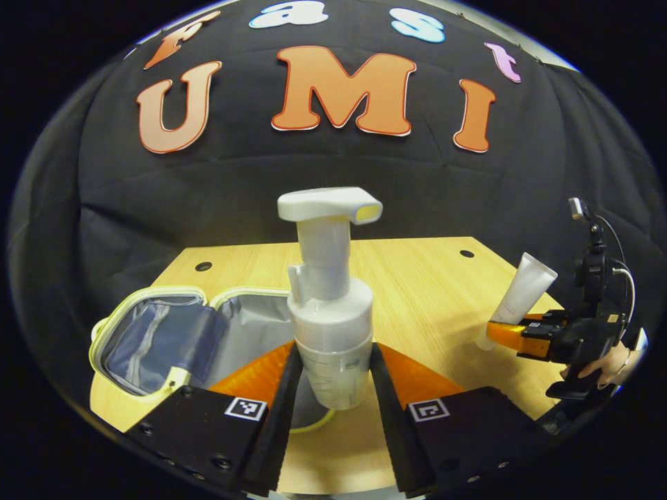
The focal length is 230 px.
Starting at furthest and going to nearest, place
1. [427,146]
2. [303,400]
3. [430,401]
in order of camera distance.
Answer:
[427,146] > [303,400] > [430,401]

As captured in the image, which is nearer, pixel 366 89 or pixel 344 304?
pixel 344 304

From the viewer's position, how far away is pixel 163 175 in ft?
1.712

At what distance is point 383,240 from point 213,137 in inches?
27.08

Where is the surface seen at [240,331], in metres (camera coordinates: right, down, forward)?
(-0.191, 0.189, 0.399)

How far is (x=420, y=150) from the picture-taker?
585 mm

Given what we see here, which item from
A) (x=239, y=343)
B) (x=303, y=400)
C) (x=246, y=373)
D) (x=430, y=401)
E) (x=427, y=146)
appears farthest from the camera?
(x=427, y=146)

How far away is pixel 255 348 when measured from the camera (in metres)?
0.365

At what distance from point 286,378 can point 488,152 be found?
91.2cm

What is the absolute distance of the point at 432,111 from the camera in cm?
49.8

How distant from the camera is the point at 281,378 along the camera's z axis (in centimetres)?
9.4

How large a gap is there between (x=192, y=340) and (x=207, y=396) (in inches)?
12.66

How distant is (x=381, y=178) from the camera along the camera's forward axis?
0.632 m

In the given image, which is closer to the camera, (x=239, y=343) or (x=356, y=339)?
(x=356, y=339)

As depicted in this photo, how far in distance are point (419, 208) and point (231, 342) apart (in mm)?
705

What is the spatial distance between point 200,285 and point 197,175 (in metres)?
0.375

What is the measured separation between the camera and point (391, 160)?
599mm

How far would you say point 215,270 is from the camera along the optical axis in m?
0.584

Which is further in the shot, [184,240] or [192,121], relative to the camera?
[184,240]

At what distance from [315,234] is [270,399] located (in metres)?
0.085

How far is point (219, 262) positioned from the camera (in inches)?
24.67

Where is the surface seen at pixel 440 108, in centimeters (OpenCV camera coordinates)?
(32.3, -49.5, 49.1)

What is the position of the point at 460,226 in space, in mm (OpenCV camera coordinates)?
(507, -108, 778)
